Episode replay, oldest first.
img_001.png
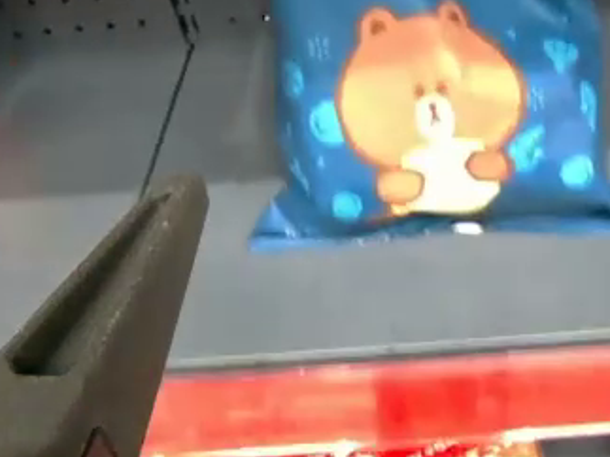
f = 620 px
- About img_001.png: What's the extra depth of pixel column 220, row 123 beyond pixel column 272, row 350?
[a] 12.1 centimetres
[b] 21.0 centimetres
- a
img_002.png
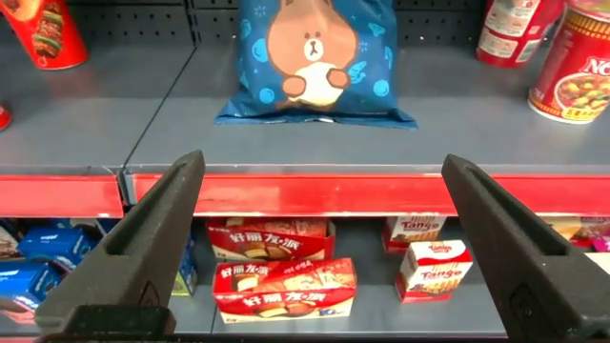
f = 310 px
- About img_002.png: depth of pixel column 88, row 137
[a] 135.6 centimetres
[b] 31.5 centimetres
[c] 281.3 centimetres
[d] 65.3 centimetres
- b
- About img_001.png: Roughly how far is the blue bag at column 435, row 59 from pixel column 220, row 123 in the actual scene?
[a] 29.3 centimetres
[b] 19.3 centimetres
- b
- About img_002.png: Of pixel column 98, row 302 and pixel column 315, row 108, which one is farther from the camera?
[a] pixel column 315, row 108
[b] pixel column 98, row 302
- a
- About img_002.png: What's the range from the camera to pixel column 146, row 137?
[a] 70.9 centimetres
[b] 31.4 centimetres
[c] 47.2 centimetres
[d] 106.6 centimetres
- b
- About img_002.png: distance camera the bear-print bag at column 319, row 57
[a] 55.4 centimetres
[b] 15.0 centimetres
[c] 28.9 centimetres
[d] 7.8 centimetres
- c
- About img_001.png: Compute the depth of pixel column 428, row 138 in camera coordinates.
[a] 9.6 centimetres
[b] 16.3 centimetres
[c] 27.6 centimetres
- c
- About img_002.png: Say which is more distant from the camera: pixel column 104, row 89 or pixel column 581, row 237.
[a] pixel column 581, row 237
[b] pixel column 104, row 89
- a
